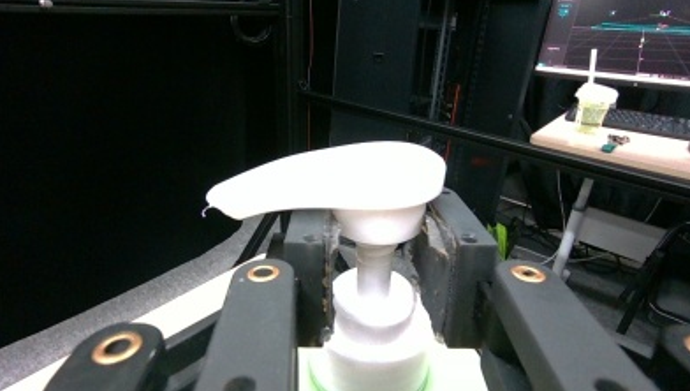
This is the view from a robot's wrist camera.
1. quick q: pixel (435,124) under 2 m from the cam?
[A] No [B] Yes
B
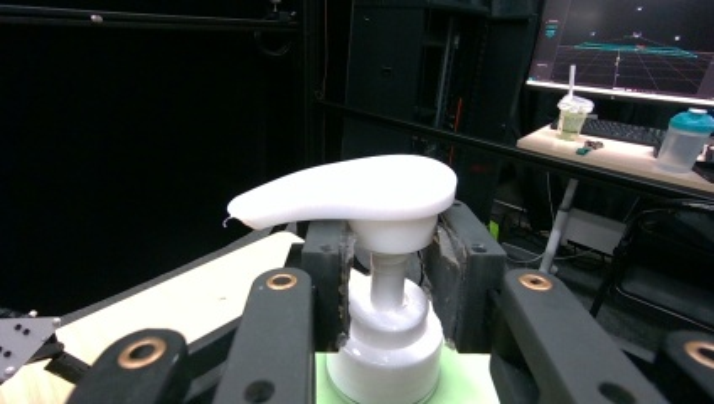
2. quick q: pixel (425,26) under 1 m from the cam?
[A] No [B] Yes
A
